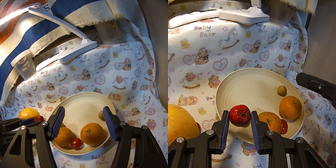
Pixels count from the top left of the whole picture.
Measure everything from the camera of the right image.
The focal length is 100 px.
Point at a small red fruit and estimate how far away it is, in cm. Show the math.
Position in the image: (240, 115)
Edge pixels: (239, 104), (240, 127)
Size in pixels = sqrt((240 - 239)**2 + (127 - 104)**2) = 23 px
Real size ~ 2.7 cm
Distance from the camera = focal length * real size / size in pixels = 100 * 2.7 / 23 = 11.7 cm
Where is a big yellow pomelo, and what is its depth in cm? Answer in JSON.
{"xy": [171, 125], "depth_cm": 8.6}
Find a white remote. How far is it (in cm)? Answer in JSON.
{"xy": [194, 17], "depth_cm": 15.6}
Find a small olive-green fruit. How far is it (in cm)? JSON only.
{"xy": [282, 90], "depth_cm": 22.5}
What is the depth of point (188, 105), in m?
0.196
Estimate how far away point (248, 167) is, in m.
0.125
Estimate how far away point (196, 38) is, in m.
0.148
